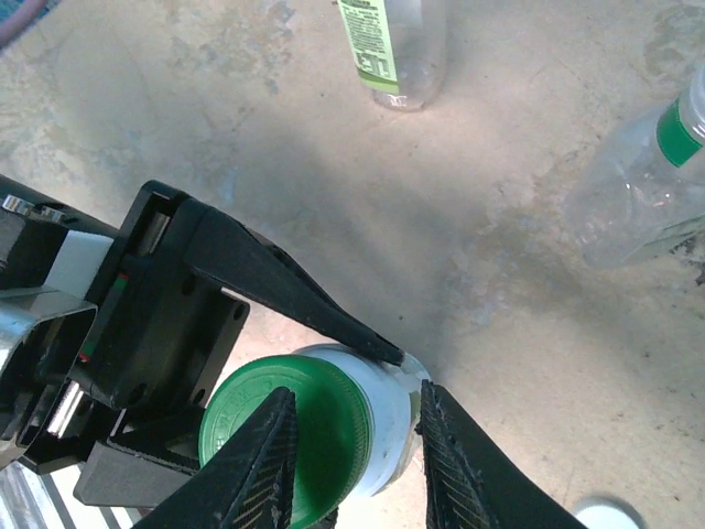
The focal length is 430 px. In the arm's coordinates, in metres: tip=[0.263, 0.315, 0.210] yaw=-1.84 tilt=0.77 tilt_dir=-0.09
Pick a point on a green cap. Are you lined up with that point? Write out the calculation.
Green cap: pixel (334, 416)
Going straight down, the gripper lands at: (367, 406)
Gap right in the image ≈ -0.007 m
Gap up in the image ≈ -0.002 m
Image right, in the arm's axes = (cos(yaw), sin(yaw)) = (cos(-1.84), sin(-1.84)) = (-0.266, -0.964)
Image up, in the arm's axes = (-sin(yaw), cos(yaw)) = (0.964, -0.266)
Move = gap right × image right + gap up × image up = -0.007 × (-0.266, -0.964) + (-0.002) × (0.964, -0.266) = (0.000, 0.007) m
Goal = tip + move = (0.263, 0.315) + (0.000, 0.007) = (0.263, 0.322) m
Length of the move = √(0.000² + 0.007²) = 0.007 m
Lined up (within 0.02 m)? 0.007 < 0.02, so yes
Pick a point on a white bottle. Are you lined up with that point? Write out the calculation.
White bottle: pixel (635, 206)
Going straight down, the gripper lands at: (367, 406)
Gap right in the image ≈ 0.116 m
Gap up in the image ≈ 0.088 m
Image right, in the arm's axes = (cos(yaw), sin(yaw)) = (cos(-1.84), sin(-1.84)) = (-0.266, -0.964)
Image up, in the arm's axes = (-sin(yaw), cos(yaw)) = (0.964, -0.266)
Move = gap right × image right + gap up × image up = 0.116 × (-0.266, -0.964) + 0.088 × (0.964, -0.266) = (0.054, -0.135) m
Goal = tip + move = (0.263, 0.315) + (0.054, -0.135) = (0.317, 0.180) m
Length of the move = √(0.054² + (-0.135)²) = 0.145 m
Lined up (within 0.02 m)? 0.145 ≥ 0.02, so no
